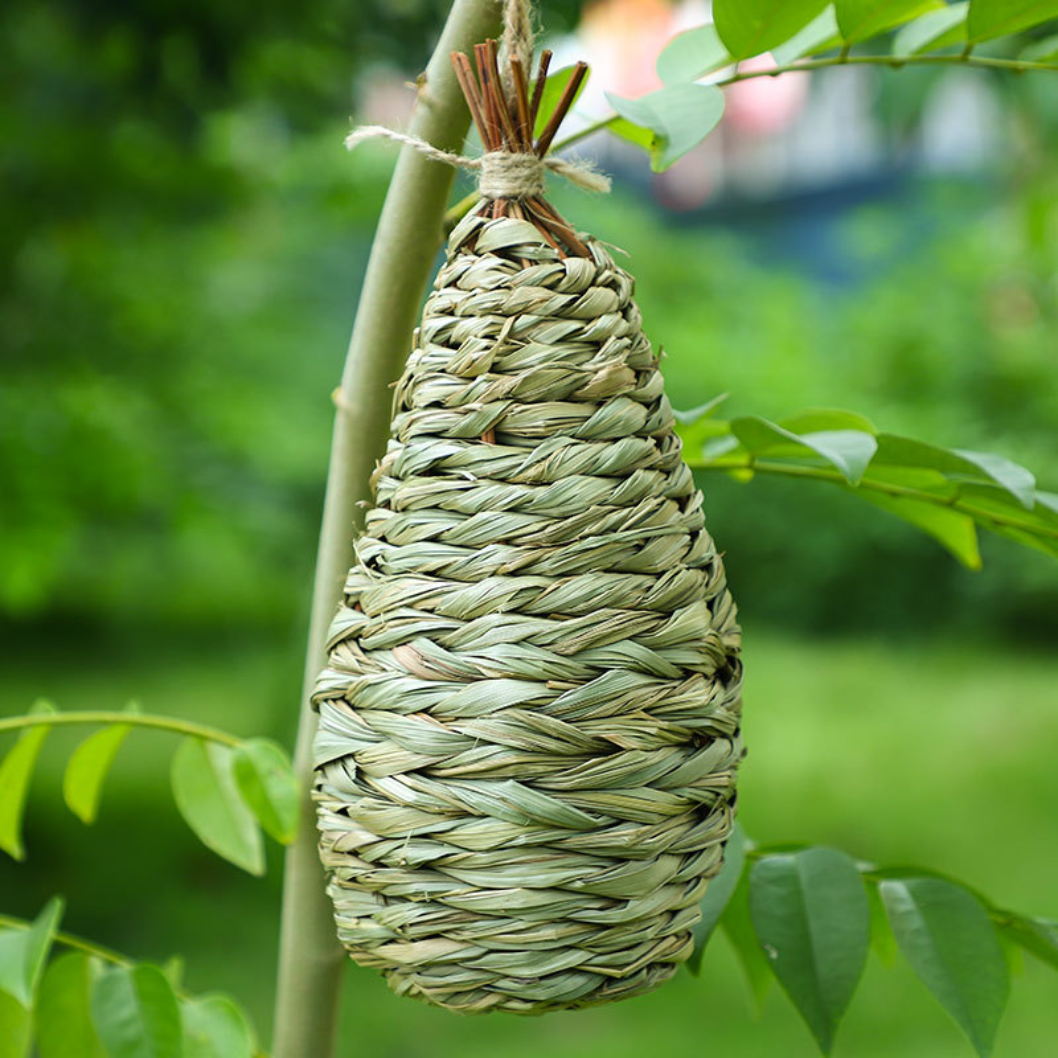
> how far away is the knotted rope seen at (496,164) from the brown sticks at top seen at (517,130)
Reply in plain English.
Roughly 1.0 cm in a straight line.
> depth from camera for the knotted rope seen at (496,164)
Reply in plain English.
The knotted rope seen at (496,164) sits about 43.8 cm away.
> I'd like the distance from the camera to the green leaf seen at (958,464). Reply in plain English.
Roughly 49.7 cm from the viewpoint.
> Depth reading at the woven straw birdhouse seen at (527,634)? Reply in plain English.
Depth: 41.9 cm.
